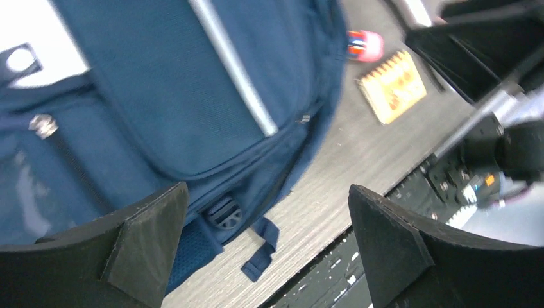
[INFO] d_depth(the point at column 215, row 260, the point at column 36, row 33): 140 millimeters.
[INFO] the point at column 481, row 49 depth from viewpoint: 198 millimeters.
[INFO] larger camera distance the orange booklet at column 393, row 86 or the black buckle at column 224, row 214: The orange booklet.
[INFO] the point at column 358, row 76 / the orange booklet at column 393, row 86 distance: 62 millimeters.
